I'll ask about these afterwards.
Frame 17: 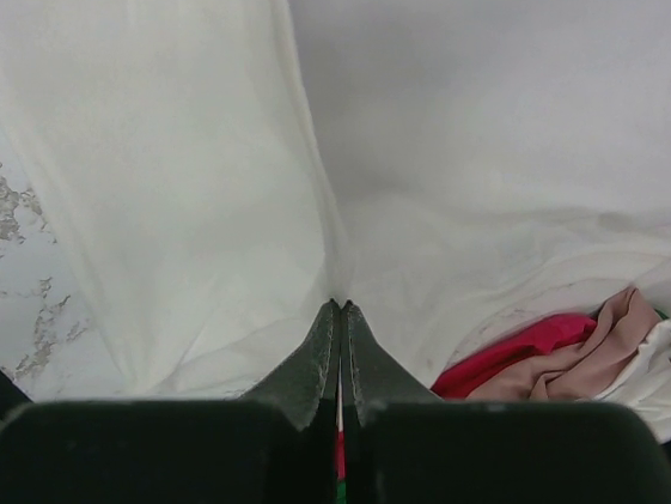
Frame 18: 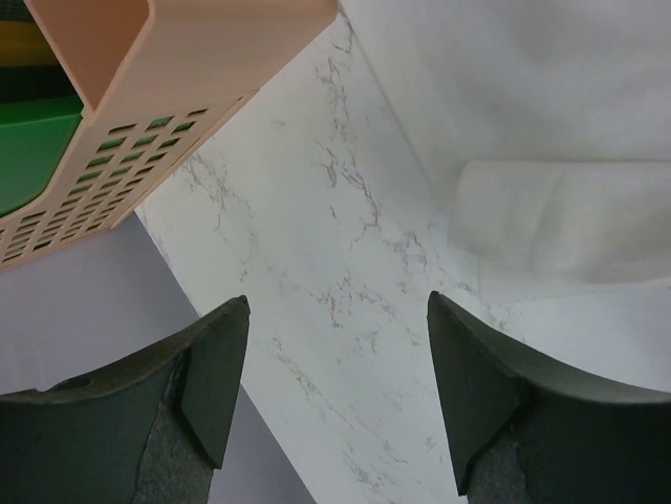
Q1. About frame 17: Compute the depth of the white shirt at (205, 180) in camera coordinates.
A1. It's 19.6 cm away.

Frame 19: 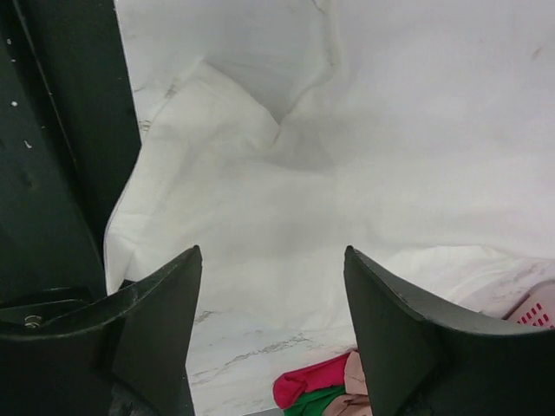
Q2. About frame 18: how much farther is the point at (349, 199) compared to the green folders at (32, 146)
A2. I'd say 4.8 cm.

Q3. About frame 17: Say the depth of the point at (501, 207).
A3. Depth: 23.1 cm.

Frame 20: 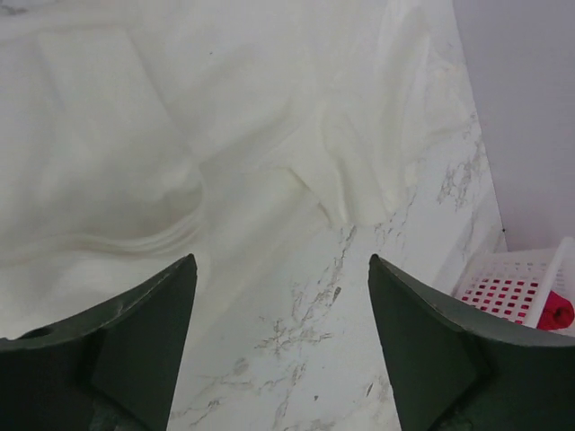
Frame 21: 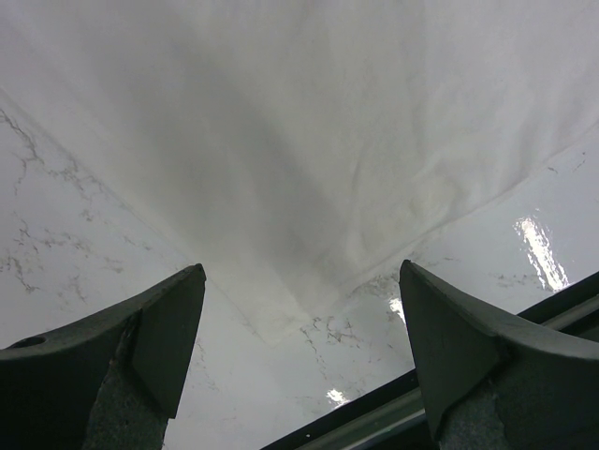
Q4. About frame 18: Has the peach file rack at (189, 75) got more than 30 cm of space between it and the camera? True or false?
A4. false

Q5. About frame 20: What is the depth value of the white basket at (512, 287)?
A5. Estimated at 40.2 cm.

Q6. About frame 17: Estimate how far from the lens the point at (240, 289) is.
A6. I'd estimate 23.3 cm.

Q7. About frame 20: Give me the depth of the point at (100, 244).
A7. Maybe 18.8 cm.

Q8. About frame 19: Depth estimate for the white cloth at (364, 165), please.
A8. I'd say 20.9 cm.

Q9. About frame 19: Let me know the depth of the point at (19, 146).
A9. Somewhere near 15.0 cm.

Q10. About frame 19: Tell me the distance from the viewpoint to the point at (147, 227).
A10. Roughly 20.2 cm.

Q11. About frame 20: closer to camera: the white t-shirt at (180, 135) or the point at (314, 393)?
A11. The white t-shirt at (180, 135), it seems.

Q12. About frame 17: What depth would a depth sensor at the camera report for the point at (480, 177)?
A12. It's 22.0 cm away.

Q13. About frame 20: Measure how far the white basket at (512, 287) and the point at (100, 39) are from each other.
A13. Looks like 45.6 cm.

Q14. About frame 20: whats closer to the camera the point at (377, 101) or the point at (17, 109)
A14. The point at (17, 109) is nearer the lens.

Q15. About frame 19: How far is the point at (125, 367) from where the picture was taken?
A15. Its depth is about 7.4 cm.

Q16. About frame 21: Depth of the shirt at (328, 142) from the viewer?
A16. I'd say 18.2 cm.

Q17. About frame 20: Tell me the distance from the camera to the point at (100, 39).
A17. About 17.9 cm from the camera.

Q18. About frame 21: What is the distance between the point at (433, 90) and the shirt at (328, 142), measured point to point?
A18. I'd say 5.5 cm.

